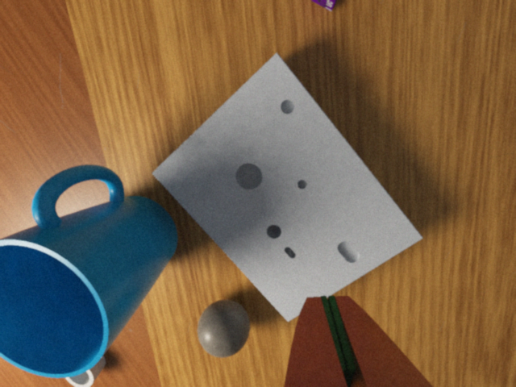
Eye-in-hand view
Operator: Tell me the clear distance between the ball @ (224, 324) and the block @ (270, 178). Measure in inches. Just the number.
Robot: 1.1
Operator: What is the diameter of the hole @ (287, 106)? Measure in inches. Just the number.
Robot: 0.3
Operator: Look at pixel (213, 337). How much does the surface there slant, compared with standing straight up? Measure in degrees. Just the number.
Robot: 67
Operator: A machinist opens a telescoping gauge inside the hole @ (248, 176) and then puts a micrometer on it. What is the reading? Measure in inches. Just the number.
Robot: 0.7
